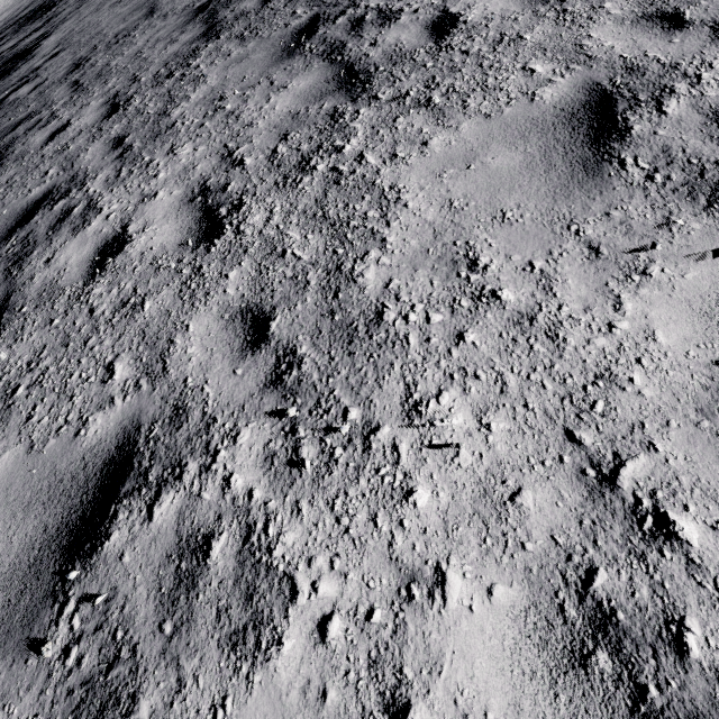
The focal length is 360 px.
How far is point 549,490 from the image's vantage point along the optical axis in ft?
5.26

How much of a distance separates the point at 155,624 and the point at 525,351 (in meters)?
2.26

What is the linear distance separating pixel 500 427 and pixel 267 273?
1893 millimetres

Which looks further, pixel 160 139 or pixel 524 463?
pixel 160 139

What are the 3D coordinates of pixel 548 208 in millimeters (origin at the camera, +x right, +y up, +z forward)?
(1215, 970, 2307)

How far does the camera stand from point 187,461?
2043 mm

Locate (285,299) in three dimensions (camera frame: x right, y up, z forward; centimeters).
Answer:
(-51, 41, 247)

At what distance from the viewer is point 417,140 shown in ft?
9.71

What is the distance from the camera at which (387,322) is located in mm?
2178

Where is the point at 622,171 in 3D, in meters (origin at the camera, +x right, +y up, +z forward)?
(1.69, 1.21, 2.31)

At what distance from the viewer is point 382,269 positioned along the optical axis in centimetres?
239

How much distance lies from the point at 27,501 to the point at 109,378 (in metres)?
0.85

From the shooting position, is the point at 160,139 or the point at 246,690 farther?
the point at 160,139

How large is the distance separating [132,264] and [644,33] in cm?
467

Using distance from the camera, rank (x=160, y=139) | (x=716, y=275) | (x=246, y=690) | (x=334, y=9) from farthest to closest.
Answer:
1. (x=334, y=9)
2. (x=160, y=139)
3. (x=716, y=275)
4. (x=246, y=690)

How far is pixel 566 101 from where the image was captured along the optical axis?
2746 millimetres

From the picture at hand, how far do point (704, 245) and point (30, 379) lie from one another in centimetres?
450

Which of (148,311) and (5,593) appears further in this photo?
(148,311)

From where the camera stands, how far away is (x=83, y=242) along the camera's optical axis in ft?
11.5

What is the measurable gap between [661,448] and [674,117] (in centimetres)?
233

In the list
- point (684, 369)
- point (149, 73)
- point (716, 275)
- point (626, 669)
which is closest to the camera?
point (626, 669)

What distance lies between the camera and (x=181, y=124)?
432 centimetres

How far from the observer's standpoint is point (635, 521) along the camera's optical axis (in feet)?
4.90
